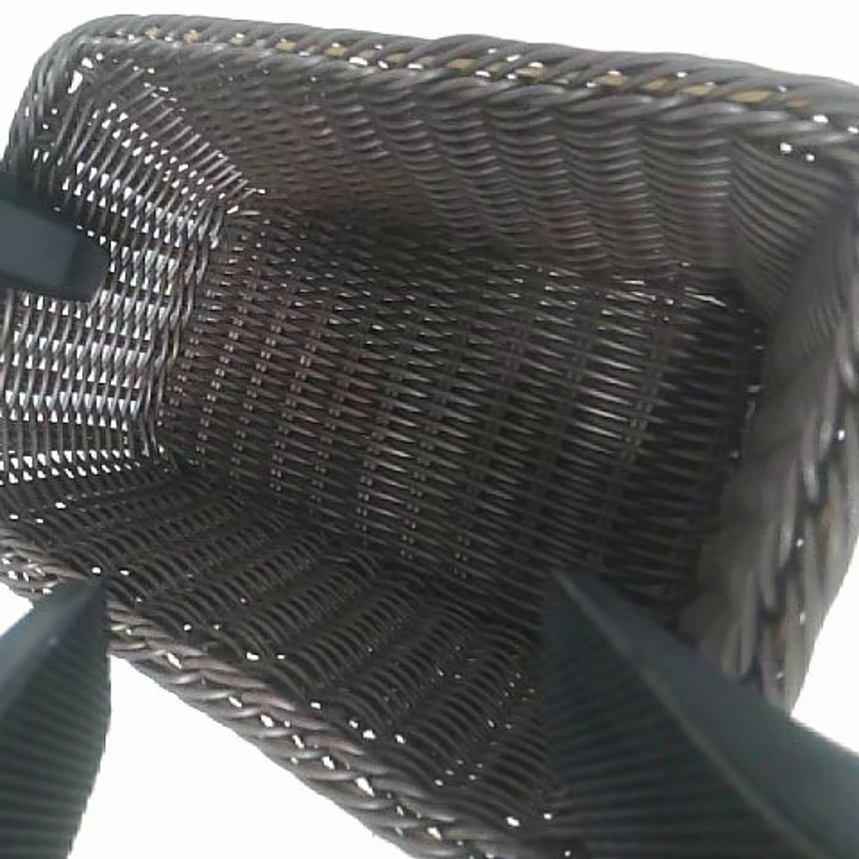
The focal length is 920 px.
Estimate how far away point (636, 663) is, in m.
0.09
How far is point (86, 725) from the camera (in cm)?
11.0
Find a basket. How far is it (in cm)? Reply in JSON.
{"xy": [466, 321], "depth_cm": 33.4}
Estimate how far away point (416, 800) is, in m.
0.21
